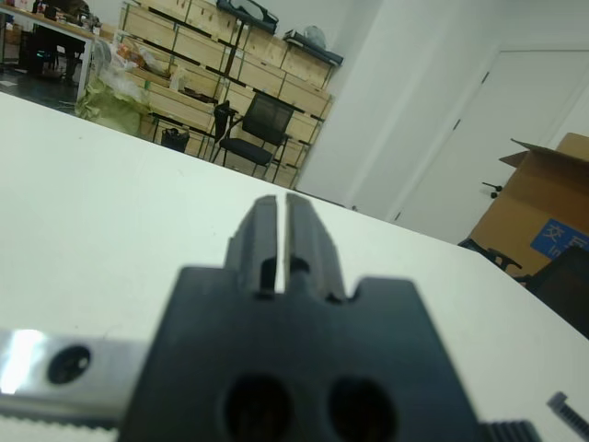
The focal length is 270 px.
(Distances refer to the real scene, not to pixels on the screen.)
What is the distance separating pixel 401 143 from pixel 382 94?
533 millimetres

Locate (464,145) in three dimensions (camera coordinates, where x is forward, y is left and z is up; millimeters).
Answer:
(2503, -1719, 714)

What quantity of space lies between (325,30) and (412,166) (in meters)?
1.719

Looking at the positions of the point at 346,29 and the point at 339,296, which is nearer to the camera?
the point at 339,296

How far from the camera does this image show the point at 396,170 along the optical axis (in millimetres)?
2934

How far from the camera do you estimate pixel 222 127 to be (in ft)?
7.958

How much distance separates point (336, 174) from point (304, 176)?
1.171 feet

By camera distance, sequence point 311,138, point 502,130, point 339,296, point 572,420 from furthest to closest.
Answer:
1. point 311,138
2. point 502,130
3. point 572,420
4. point 339,296

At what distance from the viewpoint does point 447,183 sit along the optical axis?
8.400 feet

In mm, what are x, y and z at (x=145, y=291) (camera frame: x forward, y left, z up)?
(235, 115, -60)

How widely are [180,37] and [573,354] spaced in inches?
127.33

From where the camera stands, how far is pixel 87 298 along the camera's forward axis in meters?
0.207

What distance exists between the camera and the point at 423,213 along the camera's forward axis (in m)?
2.731

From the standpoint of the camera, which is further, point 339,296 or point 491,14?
point 491,14

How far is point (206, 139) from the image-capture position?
2.705 meters

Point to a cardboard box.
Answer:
(553, 222)

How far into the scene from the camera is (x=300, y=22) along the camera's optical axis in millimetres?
2802

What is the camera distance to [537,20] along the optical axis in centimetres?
209.8
